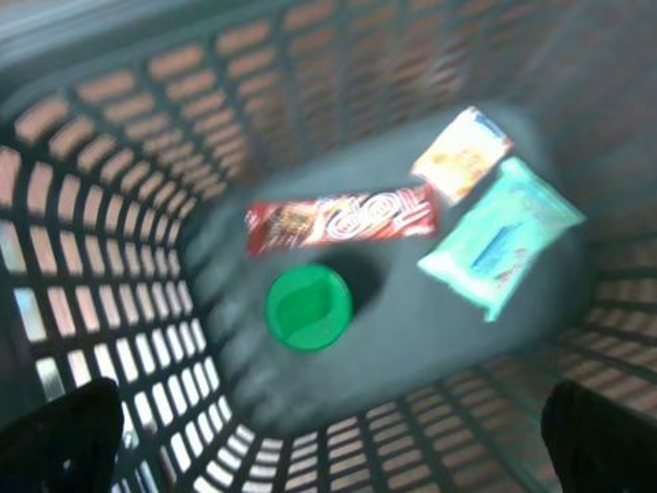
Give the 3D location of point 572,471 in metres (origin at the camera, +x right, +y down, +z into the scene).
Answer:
(0.047, 0.044, 0.085)

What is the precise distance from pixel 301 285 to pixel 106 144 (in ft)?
0.519

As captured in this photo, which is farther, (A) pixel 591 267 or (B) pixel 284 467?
(A) pixel 591 267

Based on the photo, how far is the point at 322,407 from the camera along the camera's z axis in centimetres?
40.0

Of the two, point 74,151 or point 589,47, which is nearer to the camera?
point 74,151

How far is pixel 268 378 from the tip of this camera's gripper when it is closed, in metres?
0.327

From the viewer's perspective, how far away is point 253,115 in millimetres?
299

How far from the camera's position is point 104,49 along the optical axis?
0.196 m

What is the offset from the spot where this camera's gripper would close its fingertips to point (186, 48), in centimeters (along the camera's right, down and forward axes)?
(-6.8, -12.9, 11.9)

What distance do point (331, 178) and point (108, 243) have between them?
204 millimetres

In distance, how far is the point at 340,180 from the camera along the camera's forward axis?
0.419 metres

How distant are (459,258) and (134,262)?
0.272 meters

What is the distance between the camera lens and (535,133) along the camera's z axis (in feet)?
1.366

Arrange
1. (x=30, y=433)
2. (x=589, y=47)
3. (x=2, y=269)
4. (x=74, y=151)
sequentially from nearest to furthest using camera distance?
(x=30, y=433) → (x=2, y=269) → (x=74, y=151) → (x=589, y=47)

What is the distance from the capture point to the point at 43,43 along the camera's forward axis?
0.180 meters

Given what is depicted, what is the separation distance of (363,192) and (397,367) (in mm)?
163

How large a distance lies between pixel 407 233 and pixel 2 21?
1.045ft

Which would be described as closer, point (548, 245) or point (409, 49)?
point (409, 49)

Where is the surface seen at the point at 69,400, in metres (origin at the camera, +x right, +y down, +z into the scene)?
(-0.048, 0.028, 0.081)

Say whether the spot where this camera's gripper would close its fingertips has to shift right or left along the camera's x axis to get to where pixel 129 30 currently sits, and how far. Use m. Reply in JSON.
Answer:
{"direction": "left", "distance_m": 0.085}

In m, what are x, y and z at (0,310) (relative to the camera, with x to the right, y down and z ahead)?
(-0.139, 0.027, 0.188)

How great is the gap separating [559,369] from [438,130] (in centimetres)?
22.7

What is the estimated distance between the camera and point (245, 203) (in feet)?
1.375

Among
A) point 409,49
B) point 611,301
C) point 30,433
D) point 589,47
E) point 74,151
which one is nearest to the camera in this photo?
point 30,433

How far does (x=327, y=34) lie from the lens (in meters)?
0.244

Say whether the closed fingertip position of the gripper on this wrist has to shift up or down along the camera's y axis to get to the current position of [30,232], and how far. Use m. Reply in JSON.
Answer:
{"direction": "up", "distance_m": 0.041}

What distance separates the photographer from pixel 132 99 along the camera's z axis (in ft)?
0.762
